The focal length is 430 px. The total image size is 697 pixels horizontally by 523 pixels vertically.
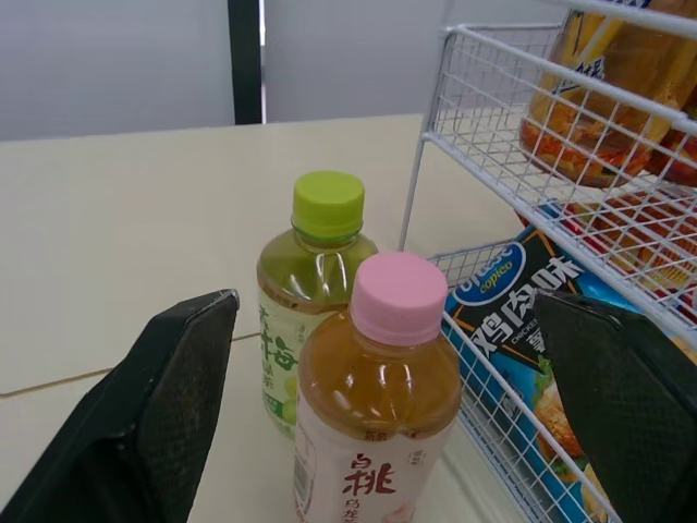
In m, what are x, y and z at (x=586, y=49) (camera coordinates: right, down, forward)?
(0.104, -0.095, 0.185)

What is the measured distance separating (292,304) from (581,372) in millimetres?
130

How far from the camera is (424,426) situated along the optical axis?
0.458 ft

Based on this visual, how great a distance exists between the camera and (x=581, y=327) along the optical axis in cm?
8.1

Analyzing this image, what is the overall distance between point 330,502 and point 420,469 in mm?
41

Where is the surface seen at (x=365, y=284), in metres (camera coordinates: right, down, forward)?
(0.005, 0.006, 0.127)

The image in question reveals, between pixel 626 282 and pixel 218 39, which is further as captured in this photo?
pixel 218 39

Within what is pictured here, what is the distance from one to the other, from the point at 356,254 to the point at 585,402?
0.402 feet

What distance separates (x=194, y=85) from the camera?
69.6 cm

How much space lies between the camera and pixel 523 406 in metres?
0.218

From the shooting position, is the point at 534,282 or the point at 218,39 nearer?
the point at 534,282

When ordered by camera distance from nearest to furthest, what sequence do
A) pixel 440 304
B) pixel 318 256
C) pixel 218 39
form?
pixel 440 304
pixel 318 256
pixel 218 39

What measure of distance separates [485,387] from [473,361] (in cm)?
1.6

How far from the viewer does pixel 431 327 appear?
0.423 ft

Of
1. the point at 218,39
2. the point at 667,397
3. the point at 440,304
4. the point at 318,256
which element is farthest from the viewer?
the point at 218,39

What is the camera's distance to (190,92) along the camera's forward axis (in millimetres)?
698

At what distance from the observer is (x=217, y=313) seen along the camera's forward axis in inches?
3.38

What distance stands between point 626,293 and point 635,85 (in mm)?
106

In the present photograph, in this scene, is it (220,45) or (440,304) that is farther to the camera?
(220,45)

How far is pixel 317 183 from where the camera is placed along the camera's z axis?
17.6 cm

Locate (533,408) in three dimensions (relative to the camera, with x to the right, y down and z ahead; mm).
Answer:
(96, 75, 224)

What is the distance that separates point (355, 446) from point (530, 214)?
11.9cm

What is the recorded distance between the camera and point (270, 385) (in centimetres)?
23.3
